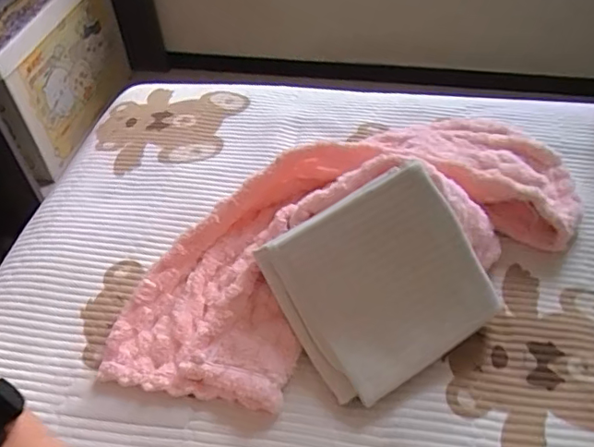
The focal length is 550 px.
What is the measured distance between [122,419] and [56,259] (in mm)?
242

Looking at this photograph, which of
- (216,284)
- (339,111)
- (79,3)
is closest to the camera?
(216,284)

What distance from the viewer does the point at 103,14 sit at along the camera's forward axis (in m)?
1.514

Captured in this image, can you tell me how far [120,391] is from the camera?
544 millimetres

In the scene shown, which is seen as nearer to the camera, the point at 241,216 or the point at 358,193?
the point at 358,193

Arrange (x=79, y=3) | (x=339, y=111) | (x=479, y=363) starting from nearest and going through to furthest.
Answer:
(x=479, y=363) < (x=339, y=111) < (x=79, y=3)

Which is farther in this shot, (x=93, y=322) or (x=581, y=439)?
(x=93, y=322)

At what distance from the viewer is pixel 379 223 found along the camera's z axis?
0.550 meters

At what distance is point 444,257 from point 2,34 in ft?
3.851

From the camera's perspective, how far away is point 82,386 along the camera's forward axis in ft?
1.808

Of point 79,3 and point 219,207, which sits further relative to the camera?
point 79,3

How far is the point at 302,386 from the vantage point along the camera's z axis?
21.66 inches

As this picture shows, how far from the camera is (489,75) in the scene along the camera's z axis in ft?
5.481

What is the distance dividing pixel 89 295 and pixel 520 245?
51.8 cm

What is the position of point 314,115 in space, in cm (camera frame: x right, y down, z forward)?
(2.7, -16.9, 85.9)

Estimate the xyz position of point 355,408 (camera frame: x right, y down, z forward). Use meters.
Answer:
(0.058, 0.183, 0.540)

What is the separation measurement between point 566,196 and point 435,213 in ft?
0.774

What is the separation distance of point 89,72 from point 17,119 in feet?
0.933

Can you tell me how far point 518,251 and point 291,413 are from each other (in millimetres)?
338

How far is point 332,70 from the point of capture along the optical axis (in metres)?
1.772

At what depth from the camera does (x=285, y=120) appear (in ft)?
2.764

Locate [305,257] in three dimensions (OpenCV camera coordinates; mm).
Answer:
(9, 35, 561)

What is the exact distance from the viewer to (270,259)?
22.37 inches
